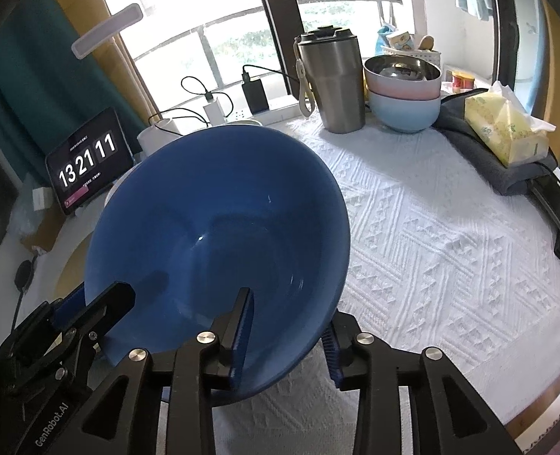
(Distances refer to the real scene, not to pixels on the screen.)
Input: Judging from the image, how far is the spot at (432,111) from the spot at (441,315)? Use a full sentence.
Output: The actual distance between the spot at (432,111) and the spot at (441,315) is close to 26.6 cm.
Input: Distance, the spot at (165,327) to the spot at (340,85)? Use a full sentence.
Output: The actual distance between the spot at (165,327) and the spot at (340,85) is close to 34.1 cm.
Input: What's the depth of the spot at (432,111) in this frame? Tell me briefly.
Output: The spot at (432,111) sits 24.2 cm from the camera.
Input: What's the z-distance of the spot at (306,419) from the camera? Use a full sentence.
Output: The spot at (306,419) appears at a camera distance of 12.2 cm.
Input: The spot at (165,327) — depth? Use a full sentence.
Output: The camera is separated from the spot at (165,327) by 13.5 cm.
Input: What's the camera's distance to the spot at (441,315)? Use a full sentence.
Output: In this image, the depth of the spot at (441,315) is roughly 14.1 cm.
